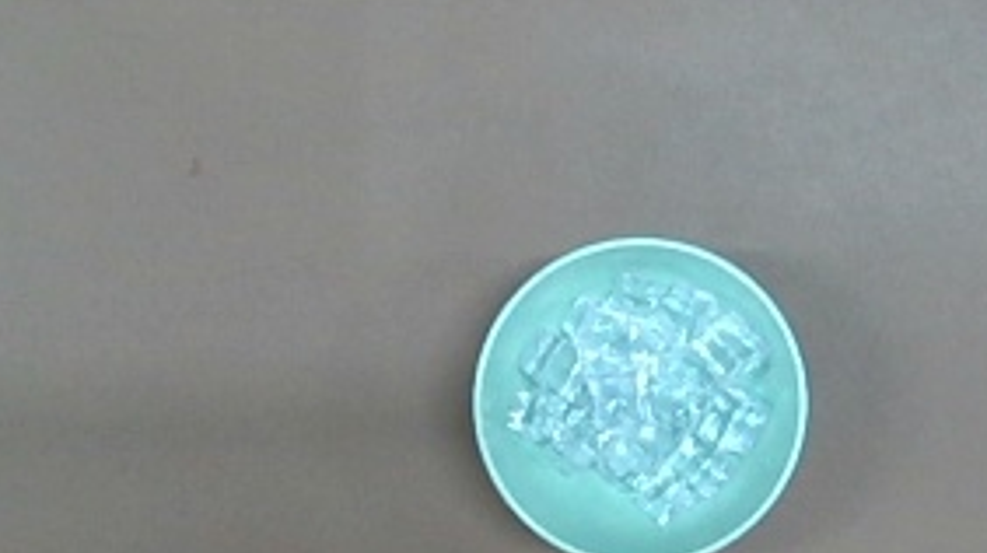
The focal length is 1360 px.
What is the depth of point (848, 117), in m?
0.585
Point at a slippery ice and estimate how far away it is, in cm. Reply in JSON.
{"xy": [635, 393], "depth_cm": 57.4}
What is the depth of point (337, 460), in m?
0.602
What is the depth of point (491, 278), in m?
0.592
